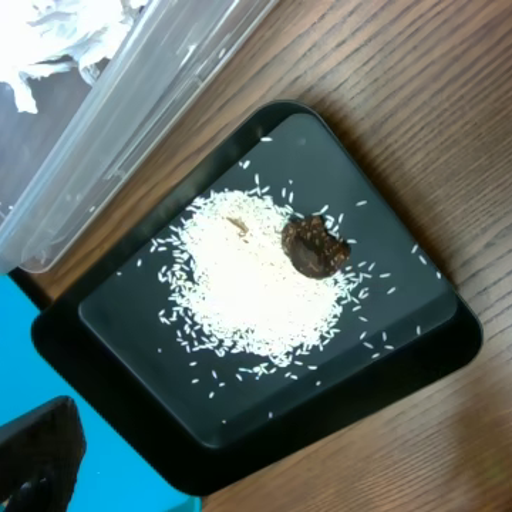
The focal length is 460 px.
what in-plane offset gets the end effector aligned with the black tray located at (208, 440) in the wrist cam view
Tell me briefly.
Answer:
Shift 7.8 centimetres left and 23.1 centimetres down.
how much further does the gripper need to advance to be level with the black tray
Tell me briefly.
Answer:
21.4 centimetres more.
